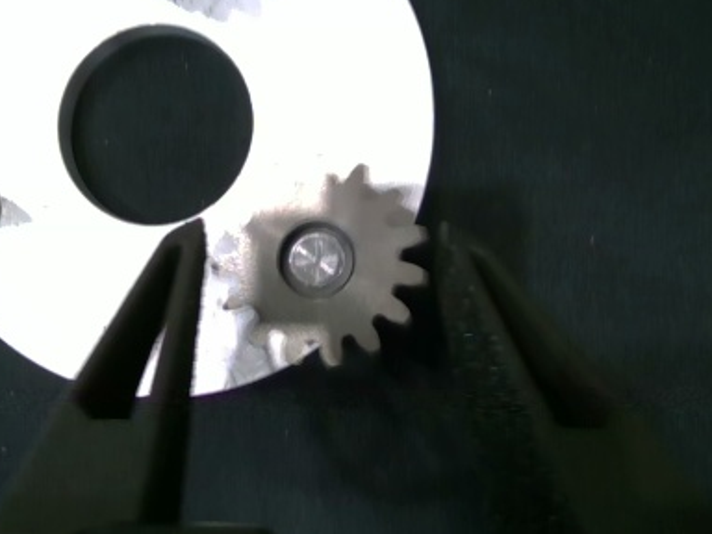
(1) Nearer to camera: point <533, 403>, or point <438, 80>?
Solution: point <533, 403>
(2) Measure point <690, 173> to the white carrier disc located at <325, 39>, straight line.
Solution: approx. 9 centimetres
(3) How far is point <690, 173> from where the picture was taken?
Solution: approx. 16 centimetres
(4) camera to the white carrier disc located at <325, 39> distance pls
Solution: approx. 15 centimetres
